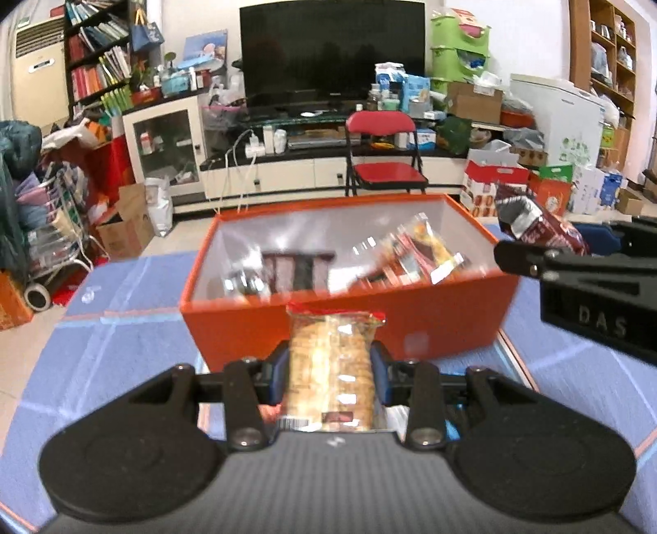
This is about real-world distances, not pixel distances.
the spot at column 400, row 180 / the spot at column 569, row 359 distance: 0.98 meters
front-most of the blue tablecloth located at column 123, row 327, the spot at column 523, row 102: The blue tablecloth located at column 123, row 327
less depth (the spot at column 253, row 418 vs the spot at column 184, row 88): The spot at column 253, row 418
